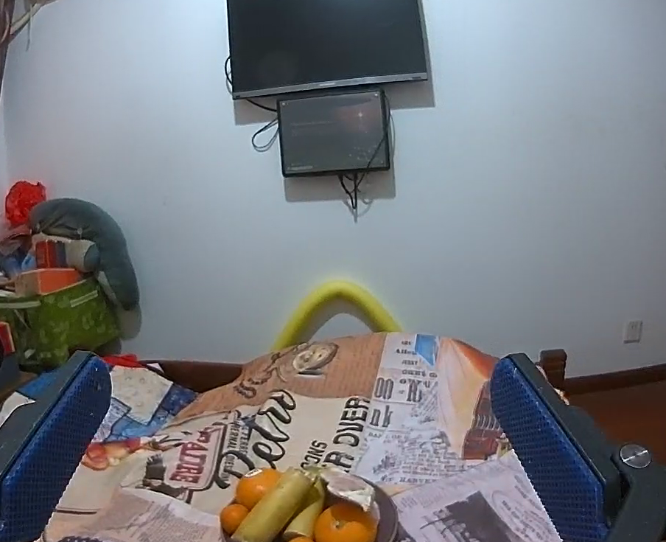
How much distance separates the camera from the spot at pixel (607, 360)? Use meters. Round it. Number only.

1.67

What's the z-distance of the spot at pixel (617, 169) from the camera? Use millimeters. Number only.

1500

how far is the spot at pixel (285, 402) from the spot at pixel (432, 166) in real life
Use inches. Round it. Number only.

45

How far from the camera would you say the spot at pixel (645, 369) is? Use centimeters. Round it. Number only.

164

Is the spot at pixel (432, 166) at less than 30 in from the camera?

No.

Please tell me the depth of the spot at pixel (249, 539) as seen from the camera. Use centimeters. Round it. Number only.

40

